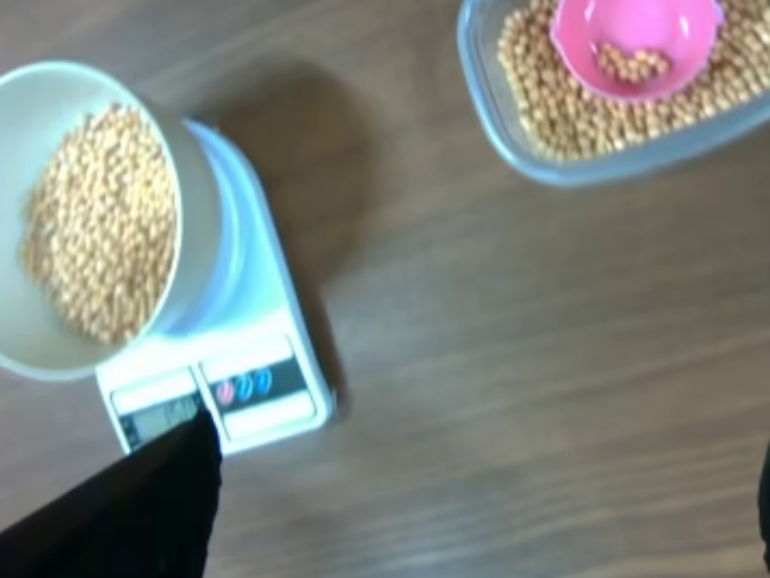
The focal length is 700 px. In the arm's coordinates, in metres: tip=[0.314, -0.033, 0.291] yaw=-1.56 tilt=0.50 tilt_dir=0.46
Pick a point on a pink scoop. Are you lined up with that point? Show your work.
Pink scoop: pixel (639, 5)
Where the gripper would land: (619, 275)
Error right in the picture: about 0.013 m
Error up in the picture: about 0.139 m
Picture right, in the arm's axes = (cos(yaw), sin(yaw)) = (cos(-1.56), sin(-1.56)) = (0.011, -1.000)
Picture up, in the arm's axes = (-sin(yaw), cos(yaw)) = (1.000, 0.011)
Move = error right * picture right + error up * picture up = 0.013 * (0.011, -1.000) + 0.139 * (1.000, 0.011) = (0.139, -0.011) m
New position = tip + move = (0.314, -0.033) + (0.139, -0.011) = (0.453, -0.044) m
Distance to move = sqrt(0.139^2 + (-0.011)^2) = 0.139 m
Lined up (within 0.02 m)? 0.139 >= 0.02, so no
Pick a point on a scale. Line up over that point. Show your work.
Scale: pixel (231, 367)
Where the gripper would land: (619, 275)
Error right in the picture: about -0.236 m
Error up in the picture: about -0.061 m
Picture right, in the arm's axes = (cos(yaw), sin(yaw)) = (cos(-1.56), sin(-1.56)) = (0.011, -1.000)
Picture up, in the arm's axes = (-sin(yaw), cos(yaw)) = (1.000, 0.011)
Move = error right * picture right + error up * picture up = -0.236 * (0.011, -1.000) + (-0.061) * (1.000, 0.011) = (-0.064, 0.235) m
New position = tip + move = (0.314, -0.033) + (-0.064, 0.235) = (0.250, 0.202) m
Distance to move = sqrt((-0.064)^2 + 0.235^2) = 0.244 m
Lined up before the move (within 0.02 m)? 0.244 >= 0.02, so no
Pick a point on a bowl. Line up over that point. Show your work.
Bowl: pixel (11, 126)
Where the gripper would land: (619, 275)
Error right in the picture: about -0.339 m
Error up in the picture: about 0.083 m
Picture right, in the arm's axes = (cos(yaw), sin(yaw)) = (cos(-1.56), sin(-1.56)) = (0.011, -1.000)
Picture up, in the arm's axes = (-sin(yaw), cos(yaw)) = (1.000, 0.011)
Move = error right * picture right + error up * picture up = -0.339 * (0.011, -1.000) + 0.083 * (1.000, 0.011) = (0.079, 0.340) m
New position = tip + move = (0.314, -0.033) + (0.079, 0.340) = (0.393, 0.307) m
Distance to move = sqrt(0.079^2 + 0.340^2) = 0.349 m
Lined up before the move (within 0.02 m)? 0.349 >= 0.02, so no
